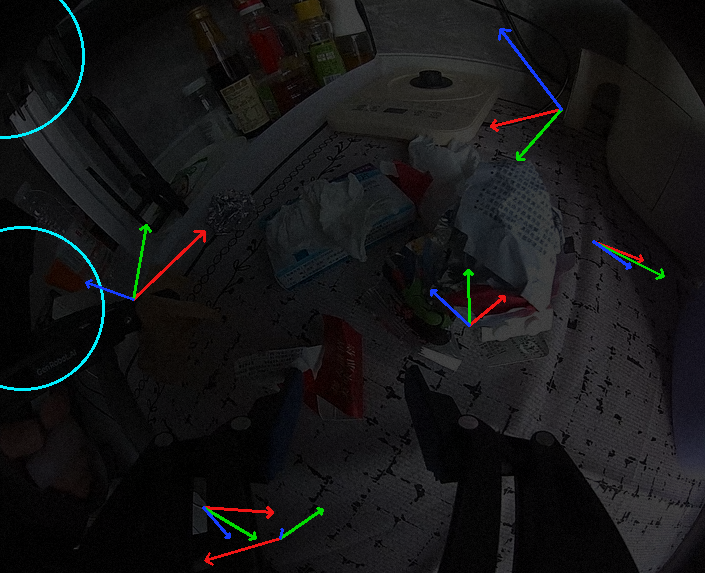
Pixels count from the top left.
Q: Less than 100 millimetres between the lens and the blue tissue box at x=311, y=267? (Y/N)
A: N
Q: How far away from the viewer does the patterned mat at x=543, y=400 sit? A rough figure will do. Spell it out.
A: One hundred fifteen millimetres
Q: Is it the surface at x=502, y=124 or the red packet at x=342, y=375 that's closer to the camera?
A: The red packet at x=342, y=375
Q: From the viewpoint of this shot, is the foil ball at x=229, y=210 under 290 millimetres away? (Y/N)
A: Y
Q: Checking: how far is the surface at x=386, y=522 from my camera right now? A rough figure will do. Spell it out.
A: One hundred seven millimetres
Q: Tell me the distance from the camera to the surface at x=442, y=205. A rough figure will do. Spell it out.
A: One hundred seventy-two millimetres
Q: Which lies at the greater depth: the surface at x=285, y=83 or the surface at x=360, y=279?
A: The surface at x=285, y=83
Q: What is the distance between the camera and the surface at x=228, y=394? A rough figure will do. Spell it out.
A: One hundred sixty-one millimetres
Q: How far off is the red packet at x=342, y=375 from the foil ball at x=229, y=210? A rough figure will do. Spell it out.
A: One hundred sixty-seven millimetres
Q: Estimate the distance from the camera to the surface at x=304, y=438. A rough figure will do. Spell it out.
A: One hundred thirty-nine millimetres
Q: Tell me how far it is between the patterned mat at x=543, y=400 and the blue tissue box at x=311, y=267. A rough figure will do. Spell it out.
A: One hundred sixty-six millimetres
